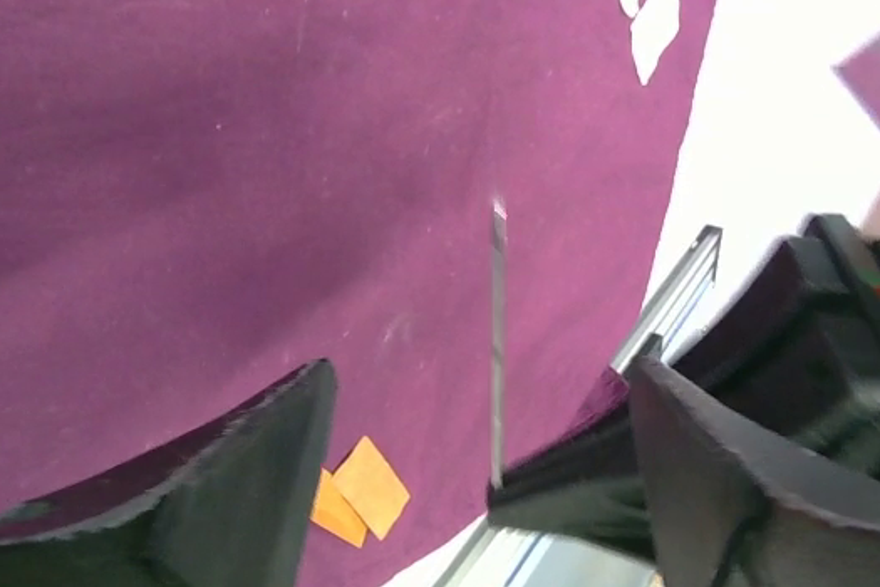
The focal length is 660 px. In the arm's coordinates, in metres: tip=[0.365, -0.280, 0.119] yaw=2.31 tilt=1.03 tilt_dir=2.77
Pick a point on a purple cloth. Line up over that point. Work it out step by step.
Purple cloth: at (264, 67)
Spot straight below the gripper: (203, 248)
Error right in the picture ≈ 0.030 m
Error up in the picture ≈ 0.050 m
Picture right, in the arm's axes = (cos(yaw), sin(yaw)) = (cos(2.31), sin(2.31)) = (-0.674, 0.739)
Picture up, in the arm's axes = (-sin(yaw), cos(yaw)) = (-0.739, -0.674)
Move = error right × picture right + error up × picture up = 0.030 × (-0.674, 0.739) + 0.050 × (-0.739, -0.674) = (-0.057, -0.012) m
Goal = tip + move = (0.365, -0.280) + (-0.057, -0.012) = (0.308, -0.292) m
Distance to move = √((-0.057)² + (-0.012)²) = 0.058 m
Lined up before moving (within 0.02 m)? 0.058 ≥ 0.02, so no
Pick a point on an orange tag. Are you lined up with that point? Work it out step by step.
Orange tag: at (364, 478)
Spot straight below the gripper: (203, 248)
Error right in the picture ≈ 0.052 m
Error up in the picture ≈ -0.138 m
Picture right, in the arm's axes = (cos(yaw), sin(yaw)) = (cos(2.31), sin(2.31)) = (-0.674, 0.739)
Picture up, in the arm's axes = (-sin(yaw), cos(yaw)) = (-0.739, -0.674)
Move = error right × picture right + error up × picture up = 0.052 × (-0.674, 0.739) + (-0.138) × (-0.739, -0.674) = (0.067, 0.131) m
Goal = tip + move = (0.365, -0.280) + (0.067, 0.131) = (0.432, -0.149) m
Distance to move = √(0.067² + 0.131²) = 0.147 m
Lined up (within 0.02 m)? 0.147 ≥ 0.02, so no
